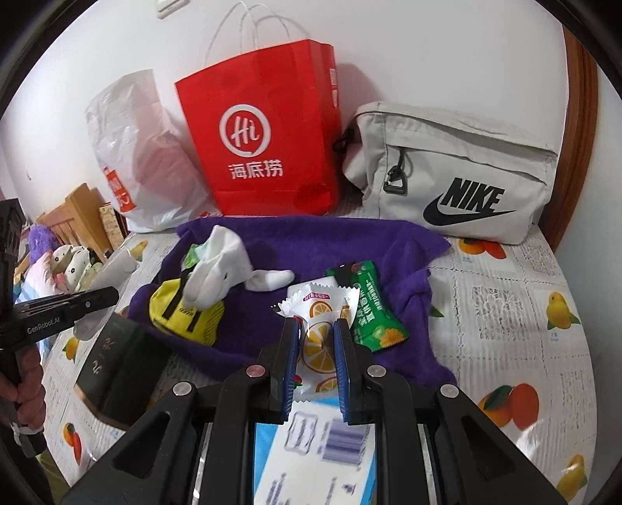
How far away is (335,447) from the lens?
4.55 inches

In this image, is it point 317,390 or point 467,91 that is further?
point 467,91

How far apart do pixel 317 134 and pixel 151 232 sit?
411 millimetres

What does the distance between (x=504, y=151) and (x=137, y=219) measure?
63.5 cm

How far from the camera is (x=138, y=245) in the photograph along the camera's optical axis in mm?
405

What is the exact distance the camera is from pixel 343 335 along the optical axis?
0.101m

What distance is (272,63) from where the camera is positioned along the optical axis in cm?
21.9

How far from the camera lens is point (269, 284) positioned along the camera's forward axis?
276 mm

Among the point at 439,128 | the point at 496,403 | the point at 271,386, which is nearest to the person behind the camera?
the point at 271,386

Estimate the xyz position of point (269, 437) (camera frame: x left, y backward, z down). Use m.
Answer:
(0.031, -0.123, 0.113)

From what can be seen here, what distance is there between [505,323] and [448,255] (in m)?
0.126

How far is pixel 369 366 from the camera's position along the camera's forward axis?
8.2cm

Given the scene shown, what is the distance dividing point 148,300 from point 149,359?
0.290ft

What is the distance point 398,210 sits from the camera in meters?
0.312

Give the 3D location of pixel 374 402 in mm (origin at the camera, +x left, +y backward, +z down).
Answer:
(-19, -66, 44)

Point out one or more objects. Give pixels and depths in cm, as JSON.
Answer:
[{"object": "grey Nike bag", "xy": [459, 175], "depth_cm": 25.2}, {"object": "dark green box", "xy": [121, 361], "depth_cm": 16.4}, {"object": "towel", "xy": [350, 241], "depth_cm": 31.3}, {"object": "green packet", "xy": [371, 311], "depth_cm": 23.0}, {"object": "gloves", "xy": [222, 268], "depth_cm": 23.9}, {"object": "orange-print candy packet", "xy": [319, 311], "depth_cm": 12.6}]

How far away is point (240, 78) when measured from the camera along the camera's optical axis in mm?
238

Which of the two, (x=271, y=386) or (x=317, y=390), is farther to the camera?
(x=317, y=390)
